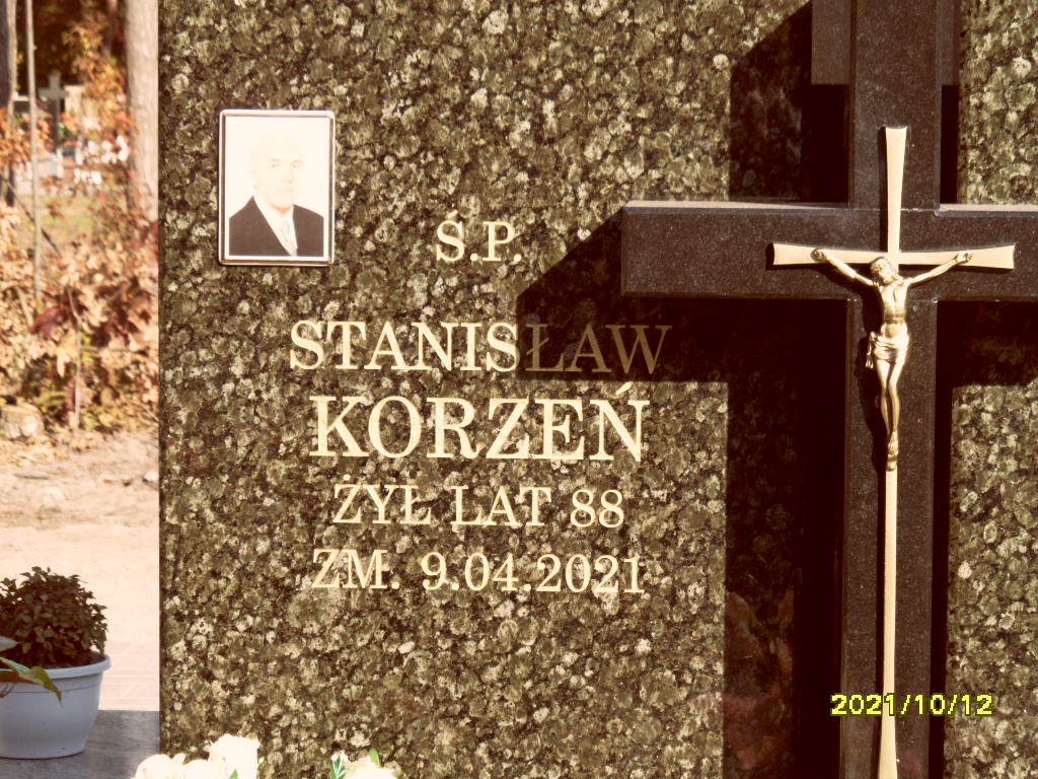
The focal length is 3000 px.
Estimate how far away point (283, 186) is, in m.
3.02
